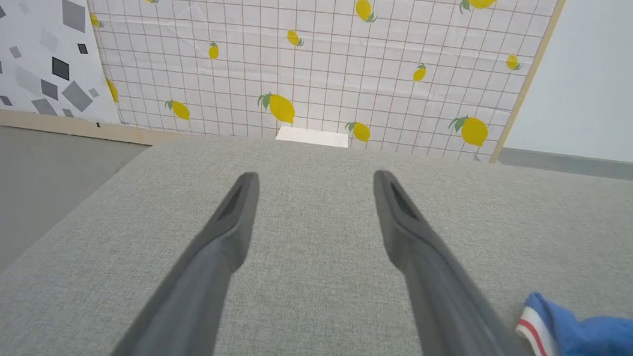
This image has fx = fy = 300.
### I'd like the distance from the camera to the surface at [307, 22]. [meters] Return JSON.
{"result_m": 0.711}

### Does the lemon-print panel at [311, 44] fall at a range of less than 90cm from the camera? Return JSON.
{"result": true}

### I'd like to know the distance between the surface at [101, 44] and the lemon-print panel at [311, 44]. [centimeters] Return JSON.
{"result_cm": 60.2}

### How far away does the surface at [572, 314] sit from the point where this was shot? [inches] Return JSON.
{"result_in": 8.2}

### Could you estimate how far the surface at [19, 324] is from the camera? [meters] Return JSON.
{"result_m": 0.178}

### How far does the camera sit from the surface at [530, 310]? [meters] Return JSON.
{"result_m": 0.206}

